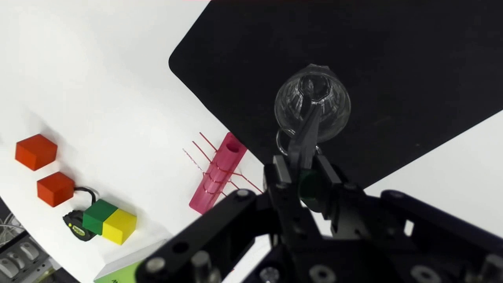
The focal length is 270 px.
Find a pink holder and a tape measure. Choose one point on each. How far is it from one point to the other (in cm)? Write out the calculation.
Pink holder: at (218, 173), depth: about 47.2 cm
Tape measure: at (78, 227), depth: about 63.5 cm
Difference across the image: about 37.8 cm
Depth difference = 63.5 - 47.2 = 16.3 cm
Total distance = sqrt(difference across the image^2 + depth difference^2) = sqrt(37.8^2 + 16.3^2) = 41.2 cm
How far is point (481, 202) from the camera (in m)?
0.399
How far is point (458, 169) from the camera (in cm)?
38.8
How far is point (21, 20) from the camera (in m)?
0.472
